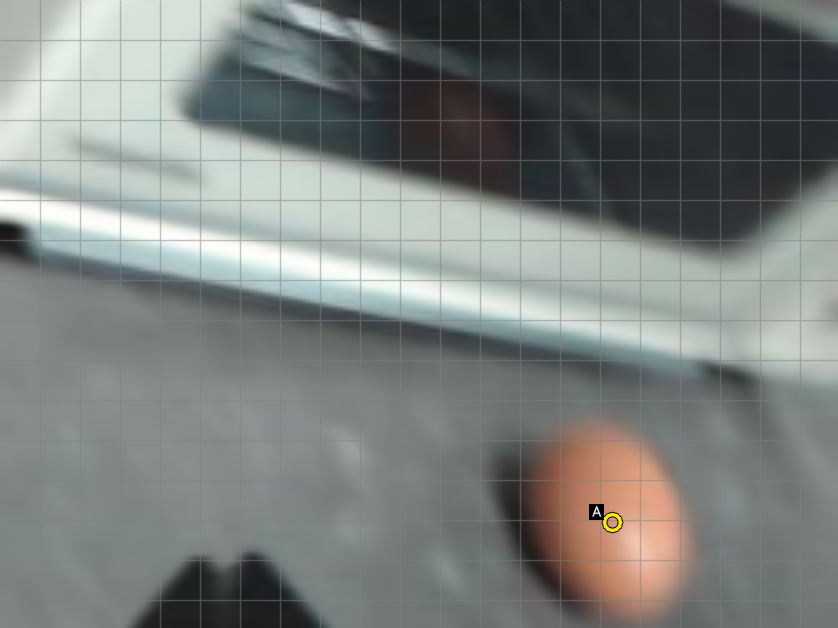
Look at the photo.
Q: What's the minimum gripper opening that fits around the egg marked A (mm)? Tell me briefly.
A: Best guess: 45 millimetres.
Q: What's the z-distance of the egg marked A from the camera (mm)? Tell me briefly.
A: It's about 443 millimetres away.
